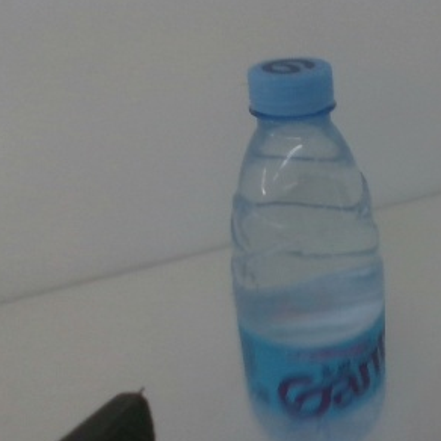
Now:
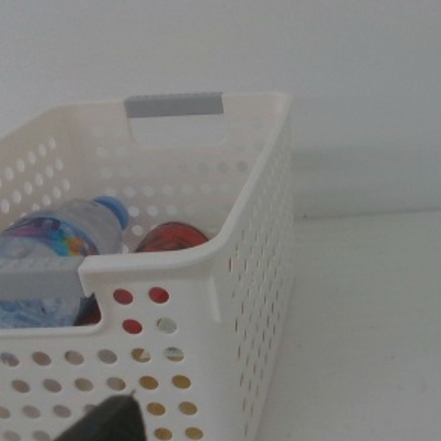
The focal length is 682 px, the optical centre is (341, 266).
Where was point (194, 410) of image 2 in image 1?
out of view
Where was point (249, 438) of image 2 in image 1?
out of view
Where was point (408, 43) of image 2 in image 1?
out of view
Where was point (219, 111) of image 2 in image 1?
out of view
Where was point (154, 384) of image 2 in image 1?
out of view
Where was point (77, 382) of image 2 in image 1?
out of view
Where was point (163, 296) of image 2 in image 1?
out of view
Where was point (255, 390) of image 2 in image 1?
out of view
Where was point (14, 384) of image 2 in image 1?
out of view
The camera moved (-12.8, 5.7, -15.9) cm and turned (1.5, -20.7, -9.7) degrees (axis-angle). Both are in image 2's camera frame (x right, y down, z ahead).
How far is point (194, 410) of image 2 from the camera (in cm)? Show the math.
In image 1: out of view, so can't triangulate
Estimated depth ≈ 31.7 cm
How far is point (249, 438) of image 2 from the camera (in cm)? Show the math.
In image 1: out of view, so can't triangulate
Estimated depth ≈ 35.7 cm
